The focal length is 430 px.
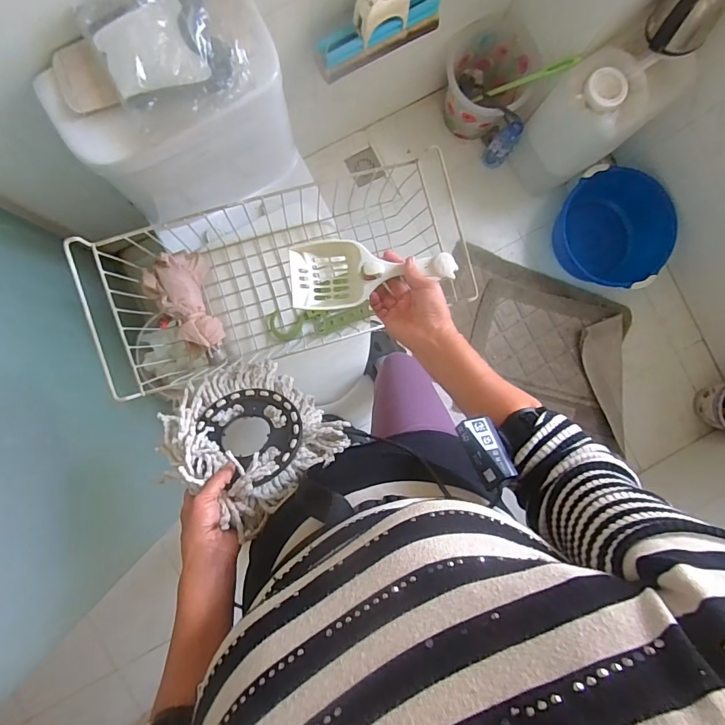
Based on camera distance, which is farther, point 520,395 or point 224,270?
point 224,270

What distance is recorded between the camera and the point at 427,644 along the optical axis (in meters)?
0.221

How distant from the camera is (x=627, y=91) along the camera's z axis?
1.006m

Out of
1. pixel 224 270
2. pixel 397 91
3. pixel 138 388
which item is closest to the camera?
pixel 138 388

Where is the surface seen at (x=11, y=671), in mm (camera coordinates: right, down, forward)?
(-381, 336, 469)

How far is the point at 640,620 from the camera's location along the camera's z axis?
0.190 m

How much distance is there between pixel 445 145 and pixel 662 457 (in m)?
1.292

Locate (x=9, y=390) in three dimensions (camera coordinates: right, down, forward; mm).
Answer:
(-508, 40, 621)

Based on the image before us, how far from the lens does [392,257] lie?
2.007ft

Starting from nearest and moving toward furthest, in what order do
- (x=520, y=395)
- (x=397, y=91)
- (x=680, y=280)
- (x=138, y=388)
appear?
(x=520, y=395), (x=138, y=388), (x=397, y=91), (x=680, y=280)

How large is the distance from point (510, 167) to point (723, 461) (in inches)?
45.38

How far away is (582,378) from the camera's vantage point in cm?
141.6

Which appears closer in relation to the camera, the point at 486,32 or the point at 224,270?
the point at 224,270

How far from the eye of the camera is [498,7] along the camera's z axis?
1.135 meters

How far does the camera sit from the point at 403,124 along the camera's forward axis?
1393mm

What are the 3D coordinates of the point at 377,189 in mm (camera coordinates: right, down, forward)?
(33, -369, 921)

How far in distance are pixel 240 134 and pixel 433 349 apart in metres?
0.567

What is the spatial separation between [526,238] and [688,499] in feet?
3.333

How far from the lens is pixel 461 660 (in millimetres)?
206

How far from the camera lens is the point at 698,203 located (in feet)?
4.213

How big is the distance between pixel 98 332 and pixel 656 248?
1.550m

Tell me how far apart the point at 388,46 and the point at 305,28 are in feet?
0.573

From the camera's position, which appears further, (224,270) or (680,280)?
(680,280)
